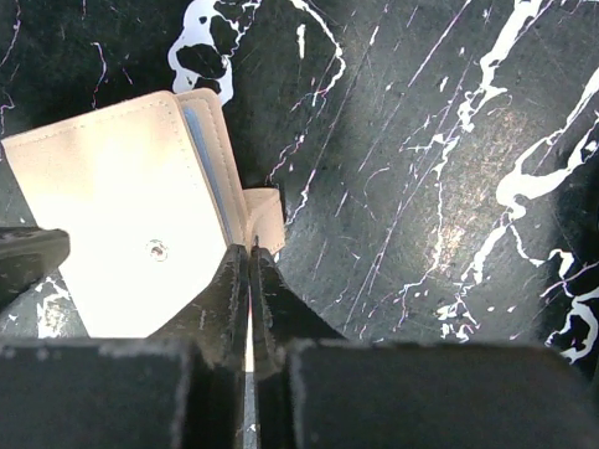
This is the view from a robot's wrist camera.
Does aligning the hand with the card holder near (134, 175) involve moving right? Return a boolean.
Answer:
false
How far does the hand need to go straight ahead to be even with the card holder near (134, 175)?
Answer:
2.7 cm
